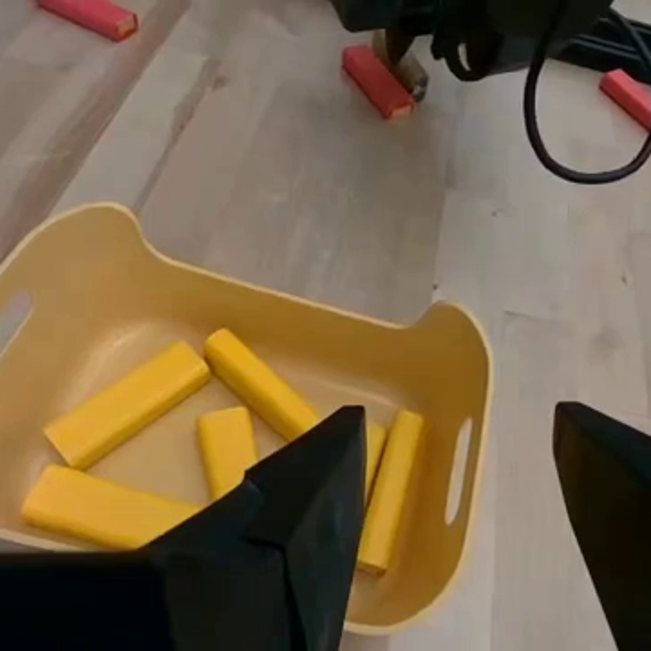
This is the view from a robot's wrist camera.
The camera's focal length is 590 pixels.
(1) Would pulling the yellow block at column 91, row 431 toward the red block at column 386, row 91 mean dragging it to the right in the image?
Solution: Yes
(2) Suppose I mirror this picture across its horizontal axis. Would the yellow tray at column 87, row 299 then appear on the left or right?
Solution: Left
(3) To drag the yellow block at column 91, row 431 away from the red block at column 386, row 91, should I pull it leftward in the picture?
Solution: Yes
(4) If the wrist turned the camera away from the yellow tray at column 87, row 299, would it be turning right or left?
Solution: Right
